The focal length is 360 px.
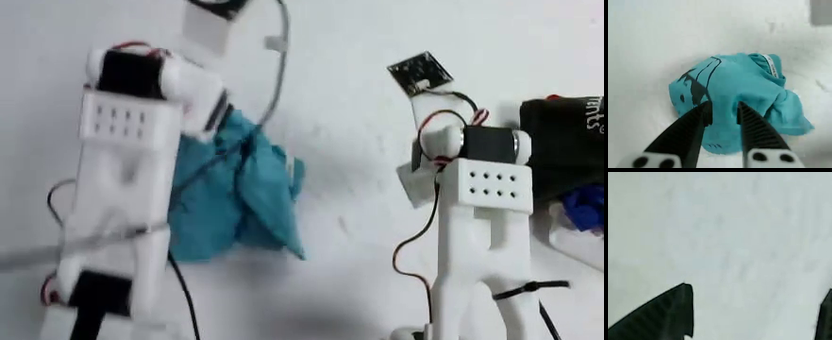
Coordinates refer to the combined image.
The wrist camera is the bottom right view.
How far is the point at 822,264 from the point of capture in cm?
22.4

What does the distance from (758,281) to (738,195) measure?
0.054m

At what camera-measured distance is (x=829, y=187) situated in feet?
0.698

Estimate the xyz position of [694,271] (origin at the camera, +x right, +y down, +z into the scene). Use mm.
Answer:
(-15, 9, 217)

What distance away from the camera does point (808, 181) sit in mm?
211

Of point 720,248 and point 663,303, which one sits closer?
point 663,303

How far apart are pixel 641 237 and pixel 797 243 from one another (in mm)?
92

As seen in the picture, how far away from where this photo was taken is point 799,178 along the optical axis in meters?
0.210

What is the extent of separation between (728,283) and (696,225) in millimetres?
41

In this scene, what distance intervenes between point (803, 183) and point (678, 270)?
3.48 inches

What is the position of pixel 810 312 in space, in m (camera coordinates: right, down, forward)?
(0.056, 0.035, 0.231)

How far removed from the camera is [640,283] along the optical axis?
0.216 metres

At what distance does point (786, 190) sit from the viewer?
0.691 ft

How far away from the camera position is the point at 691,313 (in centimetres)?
13.2

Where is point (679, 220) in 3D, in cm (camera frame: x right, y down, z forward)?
(-2.4, -2.1, 20.9)

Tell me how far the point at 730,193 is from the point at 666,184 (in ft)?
0.120

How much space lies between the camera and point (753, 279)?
0.222 meters

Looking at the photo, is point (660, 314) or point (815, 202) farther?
point (815, 202)

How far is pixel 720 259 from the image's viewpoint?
0.712 feet

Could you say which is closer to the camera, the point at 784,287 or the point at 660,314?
the point at 660,314
